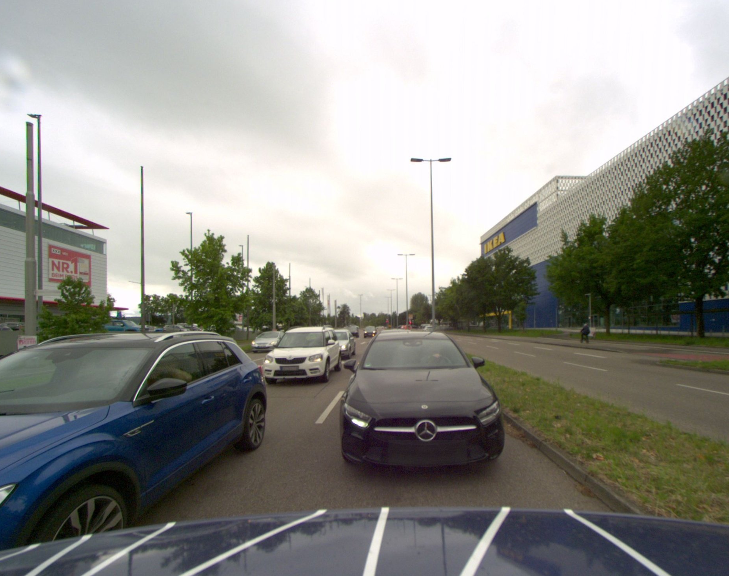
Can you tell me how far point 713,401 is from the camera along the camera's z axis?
6.95m

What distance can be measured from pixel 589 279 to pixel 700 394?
33.9m

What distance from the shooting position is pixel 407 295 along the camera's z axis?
52.6 metres

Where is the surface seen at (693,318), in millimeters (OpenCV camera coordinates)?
(33218, 3040, 33991)

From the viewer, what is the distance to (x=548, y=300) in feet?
252

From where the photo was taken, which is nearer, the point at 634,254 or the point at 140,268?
the point at 140,268

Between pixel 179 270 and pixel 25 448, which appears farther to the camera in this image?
pixel 179 270

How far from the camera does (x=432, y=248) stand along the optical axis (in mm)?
23102

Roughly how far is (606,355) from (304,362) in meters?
18.6

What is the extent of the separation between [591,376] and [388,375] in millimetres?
8751

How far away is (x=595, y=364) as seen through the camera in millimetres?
14739

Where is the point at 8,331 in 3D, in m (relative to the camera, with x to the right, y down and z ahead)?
(-19.71, 2.57, 20.93)

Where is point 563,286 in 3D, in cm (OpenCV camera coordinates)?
(2252, -13, 3930)

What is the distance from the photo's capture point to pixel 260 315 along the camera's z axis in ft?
157

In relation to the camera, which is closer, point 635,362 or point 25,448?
point 25,448

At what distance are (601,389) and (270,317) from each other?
4221 cm

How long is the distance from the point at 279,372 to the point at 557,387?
7.18 metres

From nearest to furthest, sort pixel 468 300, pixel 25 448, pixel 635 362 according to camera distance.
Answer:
1. pixel 25 448
2. pixel 635 362
3. pixel 468 300

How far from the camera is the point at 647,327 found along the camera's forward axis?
48498 millimetres

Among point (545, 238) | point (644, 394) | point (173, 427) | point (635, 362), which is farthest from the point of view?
point (545, 238)

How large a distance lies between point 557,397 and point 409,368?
315cm

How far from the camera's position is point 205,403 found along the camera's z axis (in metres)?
3.50

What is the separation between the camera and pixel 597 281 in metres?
38.7
